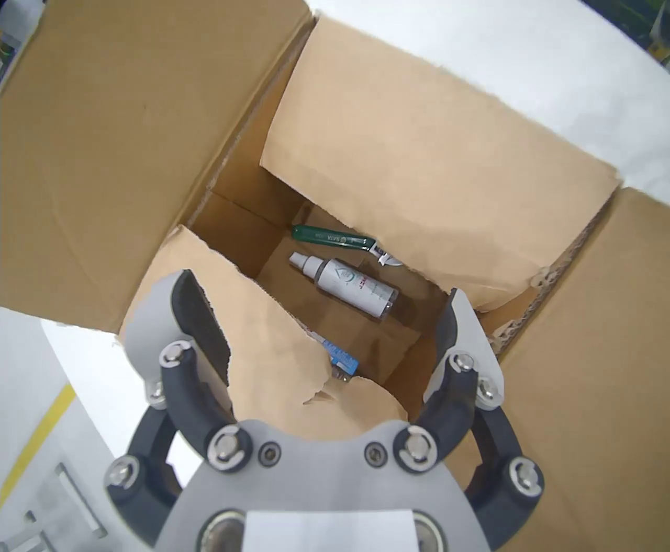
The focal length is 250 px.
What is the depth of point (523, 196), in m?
0.142
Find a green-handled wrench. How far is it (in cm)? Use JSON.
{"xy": [312, 234], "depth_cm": 32.5}
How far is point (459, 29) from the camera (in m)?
0.300
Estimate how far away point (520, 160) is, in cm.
14.1
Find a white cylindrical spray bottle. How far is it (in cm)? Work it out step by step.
Position in the image: (359, 290)
Endpoints: (291, 254), (391, 306)
Size in pixels = sqrt((391 - 291)**2 + (306 - 254)**2) = 113 px
Real size ~ 14.1 cm
Distance from the camera = focal length * real size / size in pixels = 250 * 14.1 / 113 = 31.2 cm
